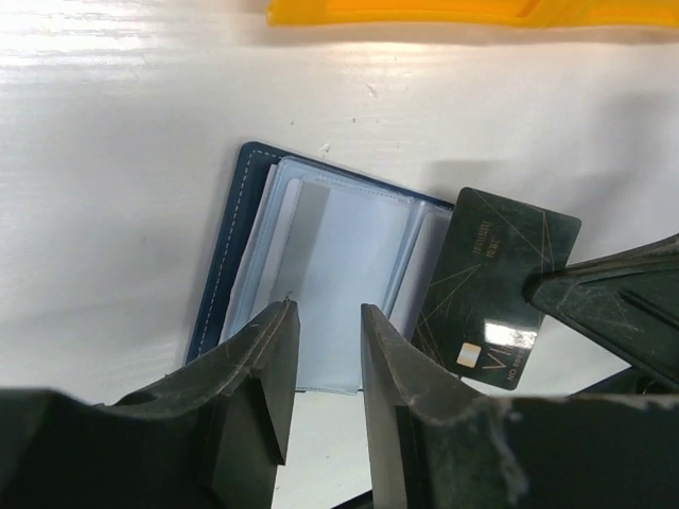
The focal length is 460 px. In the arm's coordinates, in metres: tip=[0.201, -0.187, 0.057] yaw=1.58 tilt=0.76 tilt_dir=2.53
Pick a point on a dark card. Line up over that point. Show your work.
Dark card: at (508, 241)
Where the gripper would land: (270, 266)
Error right in the picture ≈ 0.097 m
Error up in the picture ≈ 0.008 m
Picture right, in the arm's axes = (cos(yaw), sin(yaw)) = (cos(1.58), sin(1.58)) = (-0.009, 1.000)
Picture up, in the arm's axes = (-sin(yaw), cos(yaw)) = (-1.000, -0.009)
Move = error right * picture right + error up * picture up = 0.097 * (-0.009, 1.000) + 0.008 * (-1.000, -0.009) = (-0.009, 0.097) m
New position = tip + move = (0.201, -0.187) + (-0.009, 0.097) = (0.192, -0.090) m
Length of the move = sqrt((-0.009)^2 + 0.097^2) = 0.097 m
Lined up before moving (within 0.02 m)? 0.097 >= 0.02, so no
